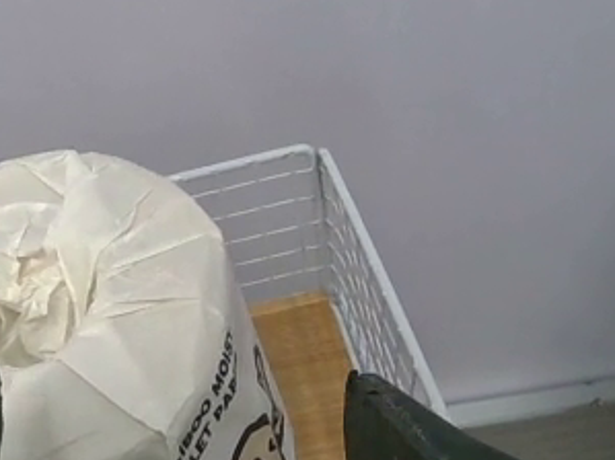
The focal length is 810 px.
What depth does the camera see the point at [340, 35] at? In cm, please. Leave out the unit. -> 48.6
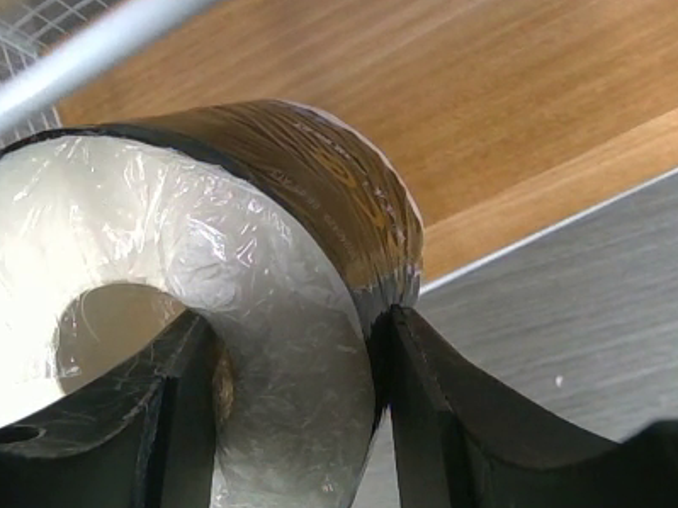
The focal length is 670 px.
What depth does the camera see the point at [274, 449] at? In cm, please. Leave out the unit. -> 12.9
